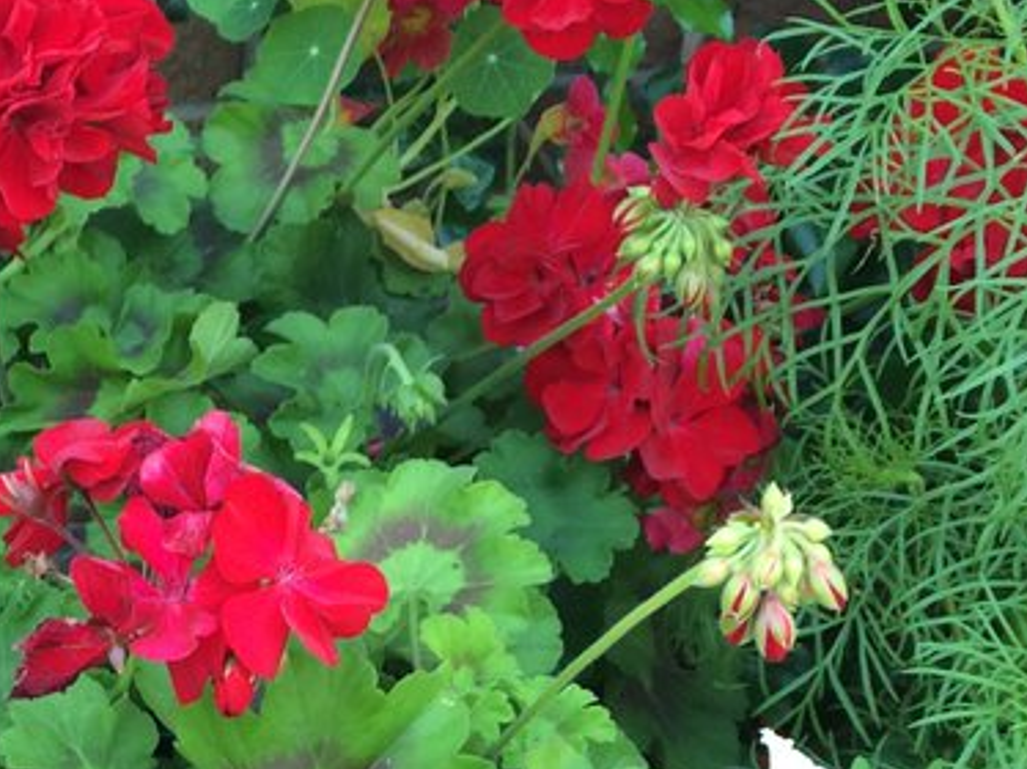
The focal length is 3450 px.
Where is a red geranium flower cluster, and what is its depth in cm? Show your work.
Pixel: (649, 289)
Edges: (649, 539), (709, 39)
Size in the image = √((709 − 649)² + (539 − 39)²) = 504 px
Real size ≈ 20.0 cm
Depth = focal length × real size / size in the image = 3450 × 20.0 / 504 = 136.9 cm
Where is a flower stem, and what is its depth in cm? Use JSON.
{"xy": [325, 102], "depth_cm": 135.0}
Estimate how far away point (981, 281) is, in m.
1.328
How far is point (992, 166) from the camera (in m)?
1.344
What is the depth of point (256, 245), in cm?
140.1
